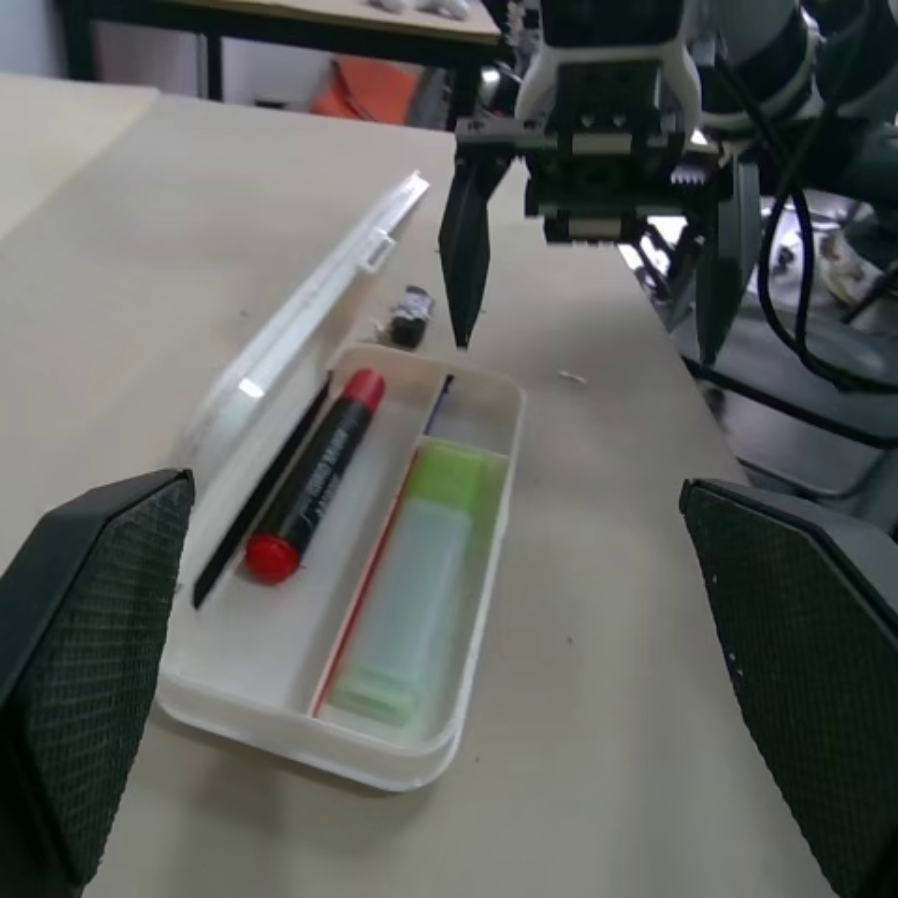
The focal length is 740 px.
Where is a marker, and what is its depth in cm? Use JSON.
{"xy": [279, 543], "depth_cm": 23.3}
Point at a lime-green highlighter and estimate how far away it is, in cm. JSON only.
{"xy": [391, 663], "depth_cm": 21.2}
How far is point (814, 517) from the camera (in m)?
0.079
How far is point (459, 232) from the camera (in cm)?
27.4
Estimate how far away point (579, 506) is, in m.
0.288
